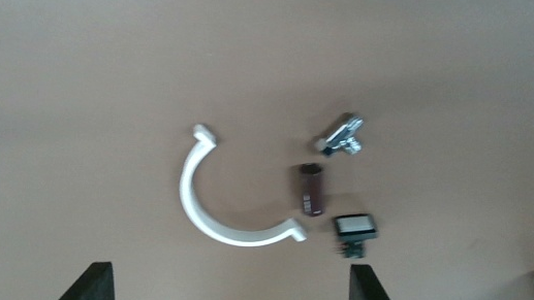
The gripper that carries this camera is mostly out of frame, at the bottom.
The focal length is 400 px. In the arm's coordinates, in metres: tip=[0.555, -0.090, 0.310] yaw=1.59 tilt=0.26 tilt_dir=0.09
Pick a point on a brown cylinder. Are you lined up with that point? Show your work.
Brown cylinder: pixel (311, 174)
Going straight down, the gripper lands at: (240, 94)
Gap right in the picture ~ 0.081 m
Gap up in the picture ~ -0.096 m
Picture right, in the arm's axes = (cos(yaw), sin(yaw)) = (cos(1.59), sin(1.59)) = (-0.019, 1.000)
Picture up, in the arm's axes = (-sin(yaw), cos(yaw)) = (-1.000, -0.019)
Move = gap right * picture right + gap up * picture up = 0.081 * (-0.019, 1.000) + (-0.096) * (-1.000, -0.019) = (0.094, 0.083) m
Goal = tip + move = (0.555, -0.090) + (0.094, 0.083) = (0.649, -0.007) m
Length of the move = sqrt(0.094**2 + 0.083**2) = 0.125 m
Lined up (within 0.02 m)? 0.125 >= 0.02, so no
